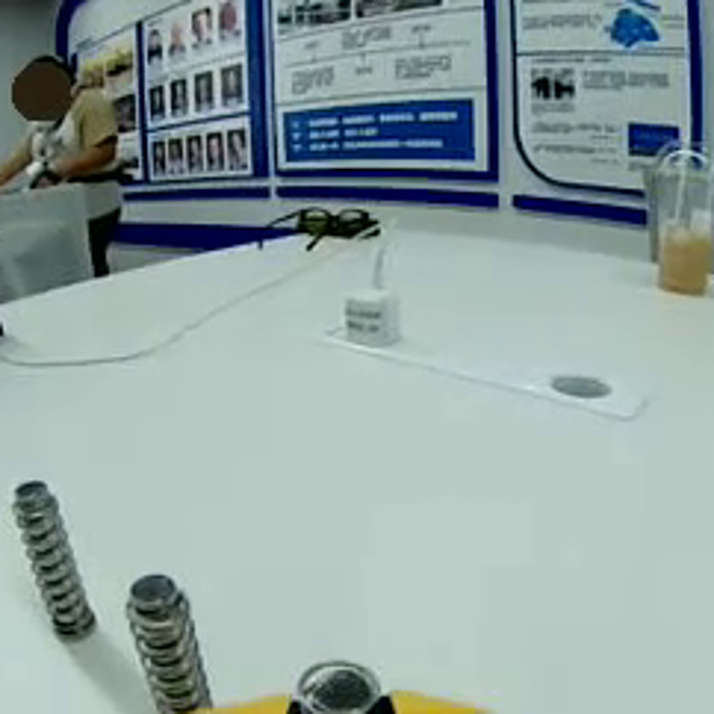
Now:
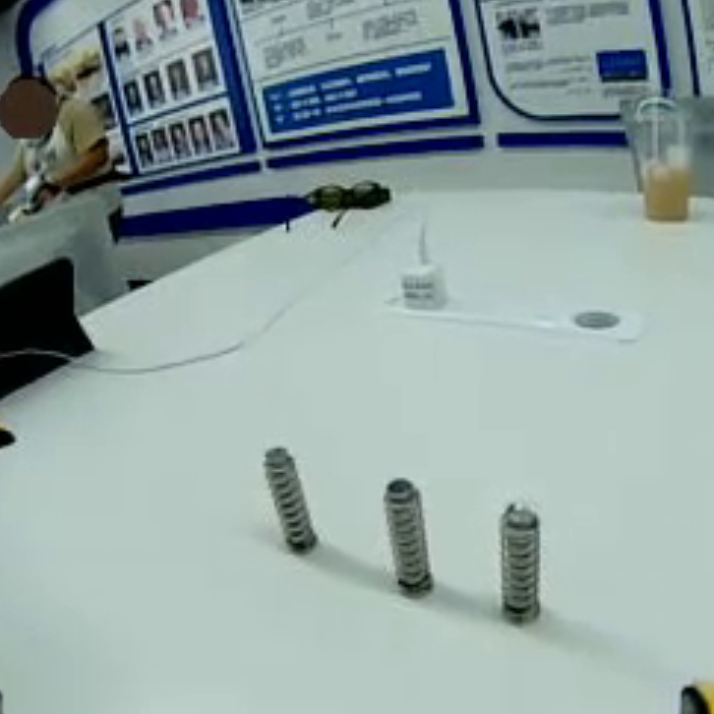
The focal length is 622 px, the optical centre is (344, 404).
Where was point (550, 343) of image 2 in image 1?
[511, 403]
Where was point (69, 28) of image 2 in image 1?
[108, 22]
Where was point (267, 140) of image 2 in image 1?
[280, 167]
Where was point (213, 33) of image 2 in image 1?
[246, 50]
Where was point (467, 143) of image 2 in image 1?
[481, 199]
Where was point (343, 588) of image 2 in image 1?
[104, 698]
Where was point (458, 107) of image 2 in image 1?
[478, 161]
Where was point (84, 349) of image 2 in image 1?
out of view
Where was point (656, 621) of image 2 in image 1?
out of view
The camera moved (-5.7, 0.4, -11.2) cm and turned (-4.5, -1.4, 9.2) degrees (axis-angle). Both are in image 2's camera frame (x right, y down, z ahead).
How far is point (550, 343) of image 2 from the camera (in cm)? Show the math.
Match in image 1: (511, 403)
Lens distortion: too large to triangulate
Depth by eye ~ 47.8 cm
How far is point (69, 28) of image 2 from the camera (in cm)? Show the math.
Match in image 1: (108, 22)
Lens distortion: too large to triangulate
Depth by eye ~ 335.0 cm
